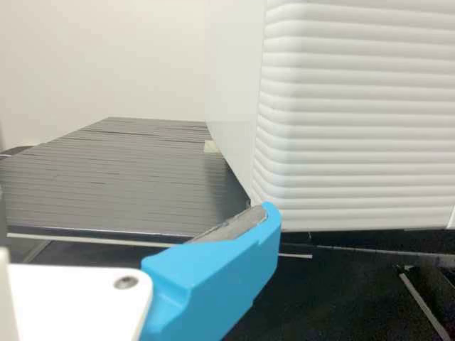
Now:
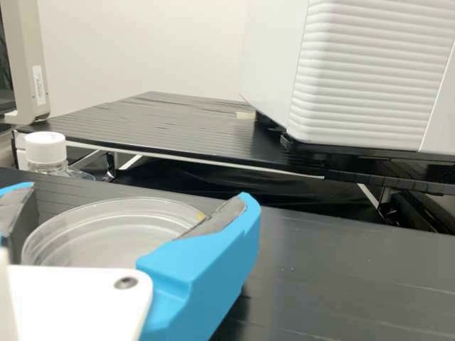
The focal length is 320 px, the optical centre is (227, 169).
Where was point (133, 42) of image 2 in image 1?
[83, 64]
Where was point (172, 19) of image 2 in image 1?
[125, 35]
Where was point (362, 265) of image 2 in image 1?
out of view
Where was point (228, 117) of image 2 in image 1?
[193, 151]
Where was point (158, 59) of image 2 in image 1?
[115, 81]
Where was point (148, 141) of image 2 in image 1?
[69, 215]
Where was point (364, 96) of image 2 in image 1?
[360, 159]
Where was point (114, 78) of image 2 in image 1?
[65, 106]
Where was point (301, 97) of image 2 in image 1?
[265, 163]
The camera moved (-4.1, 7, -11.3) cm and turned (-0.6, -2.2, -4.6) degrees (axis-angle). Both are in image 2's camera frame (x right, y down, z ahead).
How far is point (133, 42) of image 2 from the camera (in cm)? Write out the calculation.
In image 1: (83, 64)
Lens distortion: small
Without the rotation = (83, 64) rotated by (0.6, 2.2, 4.6) degrees = (106, 51)
Shift in x = 106 - 133 = -27 px
Pixels from centre = 106 - 227 = -121 px
Depth = (focal length * move right - pixels from centre * move ahead) / shift = (320 * (-4.1) - (-121) * (-11.3)) / (-27) = (-1312 - 1367.3) / (-27) = -2679.3 / (-27) = 99.2 cm
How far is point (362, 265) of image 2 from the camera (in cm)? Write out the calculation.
In image 1: out of view, so can't triangulate
Depth by eye: about 20.4 cm
